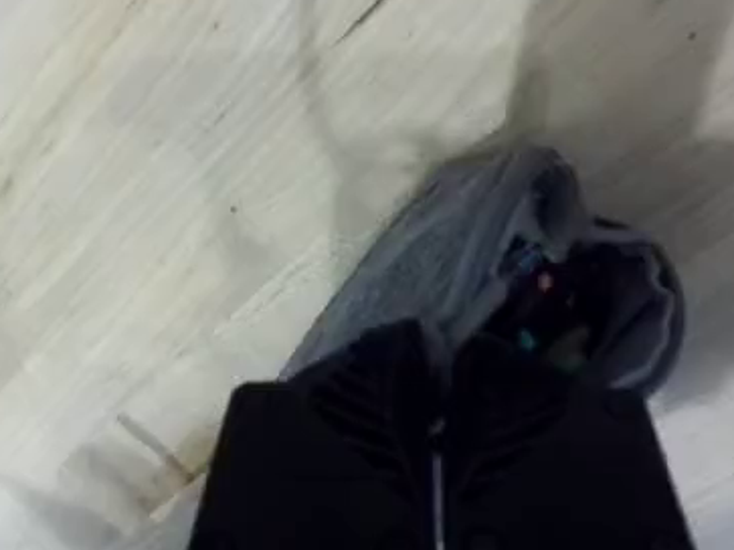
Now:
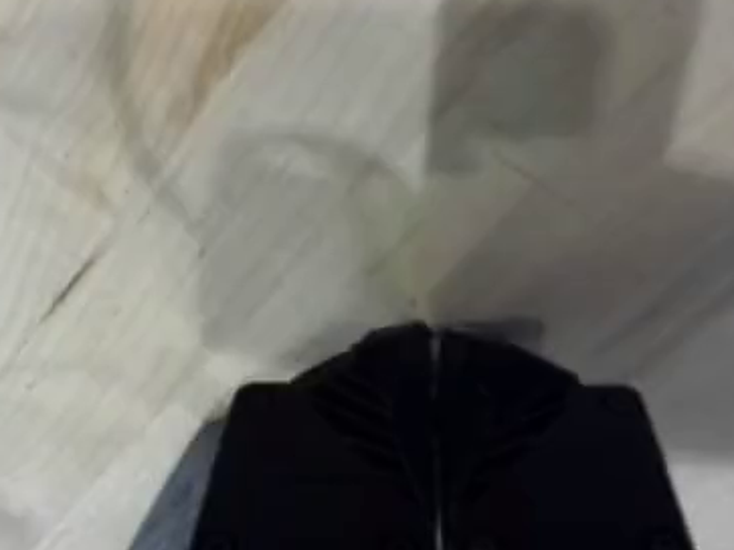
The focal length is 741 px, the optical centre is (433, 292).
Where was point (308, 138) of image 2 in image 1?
out of view
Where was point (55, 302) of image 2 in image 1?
[353, 24]
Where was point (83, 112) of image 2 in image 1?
out of view
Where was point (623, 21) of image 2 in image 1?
out of view
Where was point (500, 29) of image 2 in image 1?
out of view
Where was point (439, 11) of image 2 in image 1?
out of view
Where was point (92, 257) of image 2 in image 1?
out of view
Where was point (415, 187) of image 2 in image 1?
out of view
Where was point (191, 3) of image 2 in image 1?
out of view
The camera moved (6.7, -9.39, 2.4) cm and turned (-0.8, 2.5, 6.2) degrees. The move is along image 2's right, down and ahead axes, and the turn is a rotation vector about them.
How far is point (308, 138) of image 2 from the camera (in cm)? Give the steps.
Same point in image 1: out of view, so can't triangulate
Depth ≈ 19.4 cm
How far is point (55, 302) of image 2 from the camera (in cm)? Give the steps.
Same point in image 1: (353, 24)
Lens distortion: small
Without the rotation = (353, 24) rotated by (0.8, -2.5, -6.2) degrees = (290, 23)
Shift in y = 23 - 302 = -279 px
Pixels from centre = 23 - 292 = -269 px
Depth = (focal length × move down - pixels from centre × move ahead) / shift = (741 × (-9.39) - (-269) × 2.4) / (-279) = (-6957.99 - (-645.6)) / (-279) = -6312.39 / (-279) = 22.6 cm
